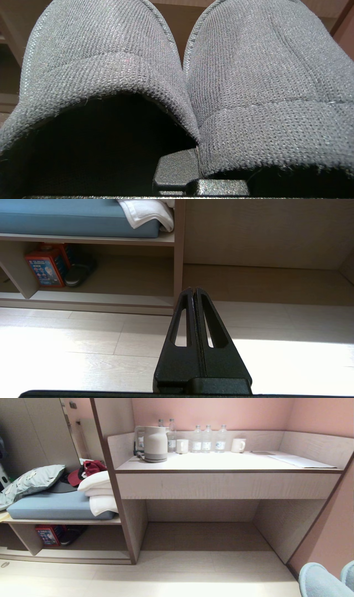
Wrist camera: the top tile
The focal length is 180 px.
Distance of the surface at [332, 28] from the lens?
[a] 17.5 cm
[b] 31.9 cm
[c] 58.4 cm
c
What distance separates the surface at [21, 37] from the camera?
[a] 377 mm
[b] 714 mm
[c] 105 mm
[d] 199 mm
b
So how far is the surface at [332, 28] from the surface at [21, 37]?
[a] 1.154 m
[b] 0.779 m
a
